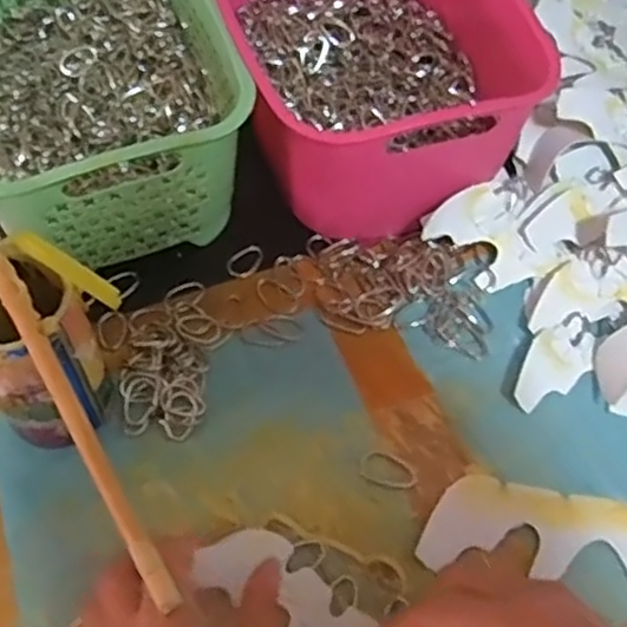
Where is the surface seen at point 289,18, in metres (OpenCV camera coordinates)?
(-0.019, -0.240, 0.632)

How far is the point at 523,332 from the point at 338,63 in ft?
0.863

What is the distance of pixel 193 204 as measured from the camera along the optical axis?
518mm

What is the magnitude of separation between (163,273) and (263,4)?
0.250 m

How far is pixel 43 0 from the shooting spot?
61.1 cm

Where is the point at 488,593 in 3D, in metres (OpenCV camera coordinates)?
(0.077, 0.124, 0.360)

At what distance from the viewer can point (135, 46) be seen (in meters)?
0.589

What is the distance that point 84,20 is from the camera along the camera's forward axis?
0.606m

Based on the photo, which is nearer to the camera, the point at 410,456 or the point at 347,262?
the point at 410,456

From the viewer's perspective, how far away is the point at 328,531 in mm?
457

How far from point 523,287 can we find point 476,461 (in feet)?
0.456

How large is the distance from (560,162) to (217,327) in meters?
0.275

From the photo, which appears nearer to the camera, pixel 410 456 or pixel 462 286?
pixel 410 456

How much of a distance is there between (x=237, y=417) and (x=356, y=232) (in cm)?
15.9

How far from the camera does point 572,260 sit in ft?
1.785

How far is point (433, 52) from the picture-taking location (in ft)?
2.019

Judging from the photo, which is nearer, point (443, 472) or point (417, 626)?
point (417, 626)

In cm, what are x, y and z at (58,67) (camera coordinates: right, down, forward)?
(-19.2, -18.5, 58.5)

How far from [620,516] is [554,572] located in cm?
5.2

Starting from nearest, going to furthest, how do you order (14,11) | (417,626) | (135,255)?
(417,626) → (135,255) → (14,11)

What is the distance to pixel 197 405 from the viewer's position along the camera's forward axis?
0.489 meters

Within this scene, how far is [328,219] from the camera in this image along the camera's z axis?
1.813 ft

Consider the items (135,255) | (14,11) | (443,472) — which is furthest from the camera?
(14,11)
